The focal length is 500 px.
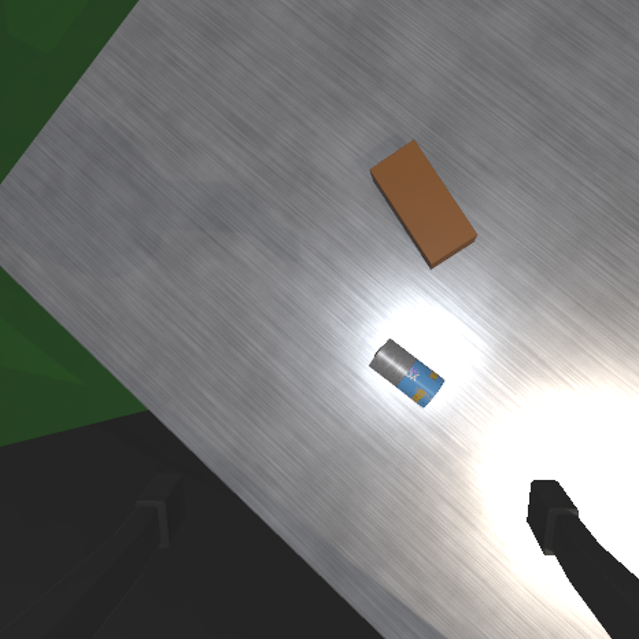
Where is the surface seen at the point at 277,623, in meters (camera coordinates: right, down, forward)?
(-0.073, 0.529, 0.863)

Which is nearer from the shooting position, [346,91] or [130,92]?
[346,91]

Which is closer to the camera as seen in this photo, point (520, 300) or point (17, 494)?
point (520, 300)

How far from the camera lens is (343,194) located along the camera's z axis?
0.39 metres

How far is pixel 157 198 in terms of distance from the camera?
1.380ft

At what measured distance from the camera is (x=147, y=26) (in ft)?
1.41

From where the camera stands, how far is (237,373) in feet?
1.31

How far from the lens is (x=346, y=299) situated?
38.5 centimetres

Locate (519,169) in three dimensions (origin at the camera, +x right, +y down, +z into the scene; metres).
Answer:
(0.146, -0.110, 0.363)

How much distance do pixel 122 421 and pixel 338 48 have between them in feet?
2.96

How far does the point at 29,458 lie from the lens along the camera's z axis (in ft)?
2.62

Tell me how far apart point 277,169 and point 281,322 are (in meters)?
0.12

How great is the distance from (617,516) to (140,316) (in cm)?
39.2

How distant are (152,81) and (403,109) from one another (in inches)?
8.23

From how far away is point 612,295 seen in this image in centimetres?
34.6

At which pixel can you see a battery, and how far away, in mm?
(406, 373), 347 mm

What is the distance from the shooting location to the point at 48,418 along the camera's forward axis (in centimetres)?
135.8

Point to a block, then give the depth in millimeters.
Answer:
(423, 205), 349 millimeters

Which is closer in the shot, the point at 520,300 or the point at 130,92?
the point at 520,300
